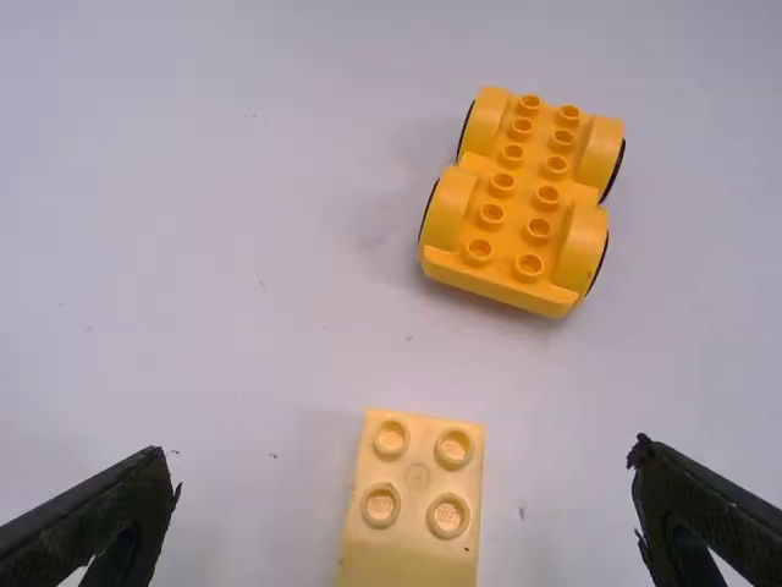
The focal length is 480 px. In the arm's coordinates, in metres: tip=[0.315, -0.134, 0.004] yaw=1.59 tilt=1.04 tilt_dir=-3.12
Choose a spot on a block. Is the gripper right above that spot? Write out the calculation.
Block: at (413, 520)
Going straight down, the gripper lands at: (405, 494)
Offset right in the image ≈ 0.002 m
Offset up in the image ≈ -0.006 m
Image right, in the arm's axes = (cos(yaw), sin(yaw)) = (cos(1.59), sin(1.59)) = (-0.019, 1.000)
Image up, in the arm's axes = (-sin(yaw), cos(yaw)) = (-1.000, -0.019)
Move = offset right × image right + offset up × image up = 0.002 × (-0.019, 1.000) + (-0.006) × (-1.000, -0.019) = (0.006, 0.002) m
Target = tip + move = (0.315, -0.134) + (0.006, 0.002) = (0.321, -0.132) m
Length of the move = √(0.006² + 0.002²) = 0.006 m
Lined up (within 0.02 m)? 0.006 < 0.02, so yes
